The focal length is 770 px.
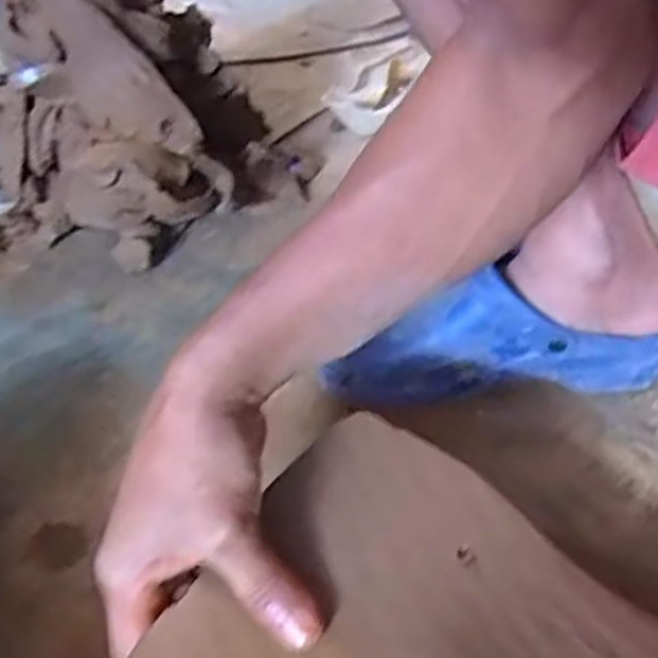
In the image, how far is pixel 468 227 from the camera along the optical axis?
14.14 inches

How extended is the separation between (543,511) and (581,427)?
0.07 meters

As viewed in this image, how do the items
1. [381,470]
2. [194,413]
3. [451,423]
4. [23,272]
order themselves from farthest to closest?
[23,272] > [451,423] > [381,470] > [194,413]

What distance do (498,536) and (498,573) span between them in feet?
0.06

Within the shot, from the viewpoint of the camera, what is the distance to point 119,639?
1.160ft

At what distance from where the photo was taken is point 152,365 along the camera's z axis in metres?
0.62

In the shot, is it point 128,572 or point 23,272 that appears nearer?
point 128,572

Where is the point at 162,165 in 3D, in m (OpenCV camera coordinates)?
(-0.140, -0.139, 0.664)

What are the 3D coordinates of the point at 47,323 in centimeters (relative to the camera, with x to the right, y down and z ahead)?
(-23.7, -0.5, 67.1)

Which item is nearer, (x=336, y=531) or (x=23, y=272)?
(x=336, y=531)

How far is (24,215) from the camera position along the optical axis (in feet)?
2.58

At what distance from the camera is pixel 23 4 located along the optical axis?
69.5cm

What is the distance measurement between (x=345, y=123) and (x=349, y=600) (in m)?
0.63

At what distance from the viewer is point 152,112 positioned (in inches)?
26.38

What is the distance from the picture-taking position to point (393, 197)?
0.35 m

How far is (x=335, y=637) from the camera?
339 mm

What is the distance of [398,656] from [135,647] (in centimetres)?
11.7

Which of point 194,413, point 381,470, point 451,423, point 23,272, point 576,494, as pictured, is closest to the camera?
point 194,413

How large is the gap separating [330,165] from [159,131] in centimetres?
22.2

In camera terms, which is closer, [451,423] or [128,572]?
[128,572]

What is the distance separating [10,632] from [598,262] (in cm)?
40.4

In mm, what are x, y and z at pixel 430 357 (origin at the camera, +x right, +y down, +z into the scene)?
(71, 19, 530)

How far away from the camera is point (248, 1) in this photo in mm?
1375
